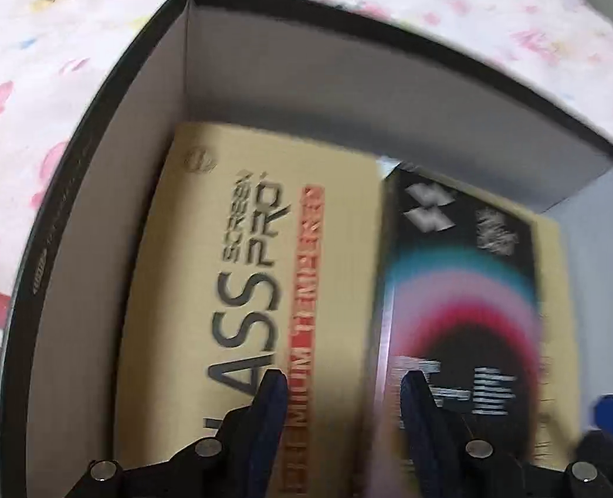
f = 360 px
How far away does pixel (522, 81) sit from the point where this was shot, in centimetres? 15.7 centimetres
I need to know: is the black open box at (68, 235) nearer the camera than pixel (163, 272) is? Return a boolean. True
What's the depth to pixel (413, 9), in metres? 0.344 metres
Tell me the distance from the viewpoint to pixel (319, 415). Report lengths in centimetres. 14.4 centimetres
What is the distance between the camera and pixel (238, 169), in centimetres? 18.0 centimetres
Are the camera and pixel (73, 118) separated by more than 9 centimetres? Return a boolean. True
